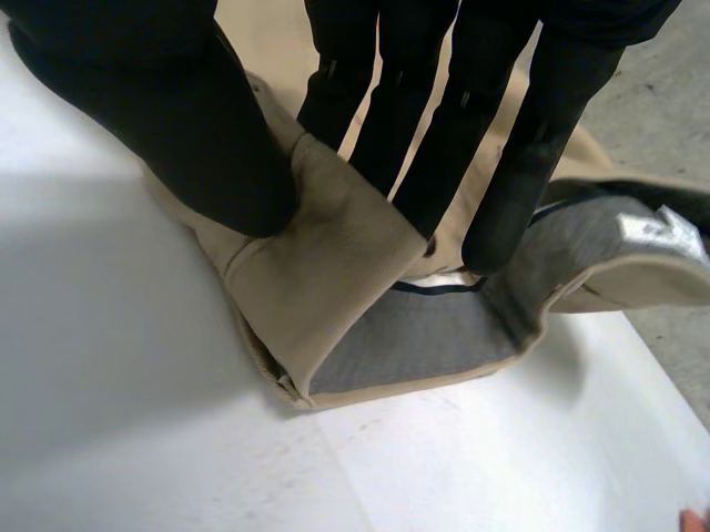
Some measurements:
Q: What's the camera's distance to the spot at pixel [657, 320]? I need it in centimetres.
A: The spot at pixel [657, 320] sits about 53.8 cm away.
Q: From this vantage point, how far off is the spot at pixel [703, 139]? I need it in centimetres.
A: I'd estimate 49.1 cm.
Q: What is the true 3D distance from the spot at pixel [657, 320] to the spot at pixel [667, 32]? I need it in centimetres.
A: Around 34.0 cm.
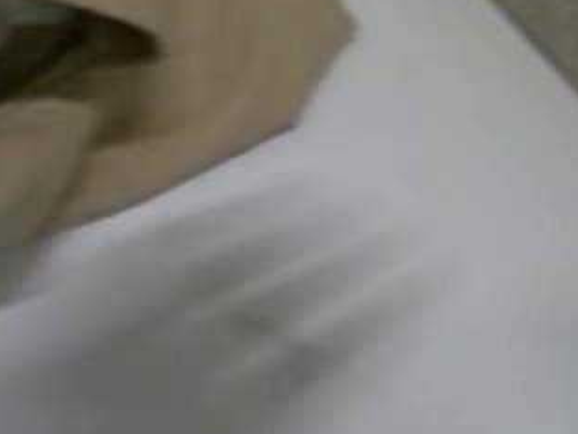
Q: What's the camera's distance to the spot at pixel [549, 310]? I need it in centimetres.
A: The spot at pixel [549, 310] sits about 39.7 cm away.
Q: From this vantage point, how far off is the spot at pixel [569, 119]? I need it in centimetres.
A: I'd estimate 62.3 cm.
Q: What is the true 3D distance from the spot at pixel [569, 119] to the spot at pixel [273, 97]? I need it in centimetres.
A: Around 35.2 cm.
